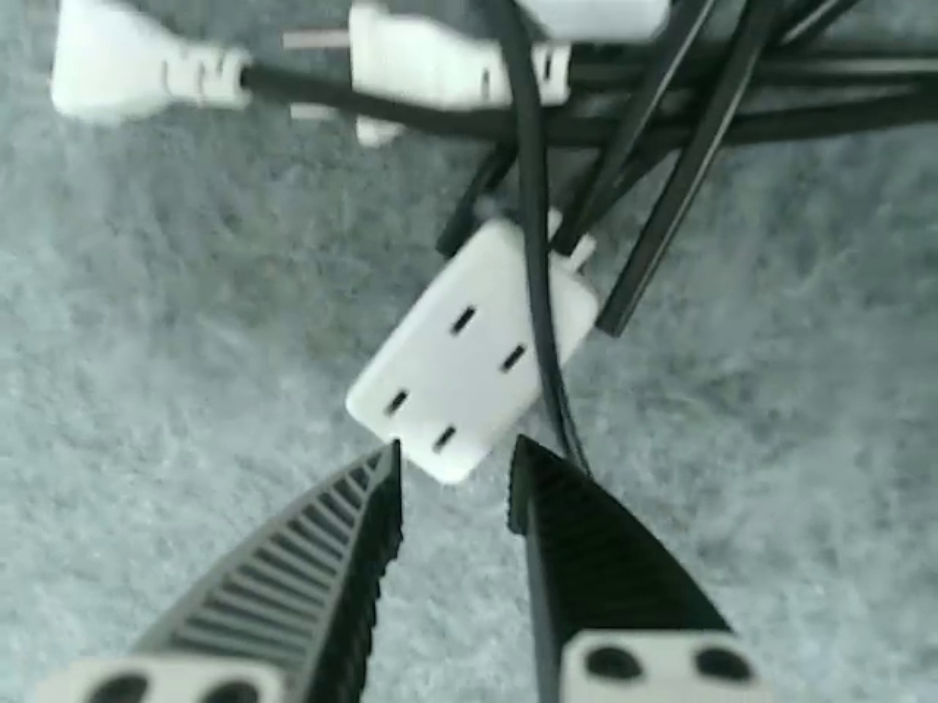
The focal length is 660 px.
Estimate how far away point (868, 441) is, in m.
0.137
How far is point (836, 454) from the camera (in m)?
0.139
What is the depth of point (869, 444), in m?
0.138
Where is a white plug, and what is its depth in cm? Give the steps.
Pixel: (122, 69)
Endpoints: (55, 59), (243, 66)
Size in the image = sqrt((243 - 55)^2 + (66 - 59)^2) = 188 px
Real size ≈ 3.4 cm
Distance from the camera = focal length * real size / size in the image = 660 * 3.4 / 188 = 11.9 cm
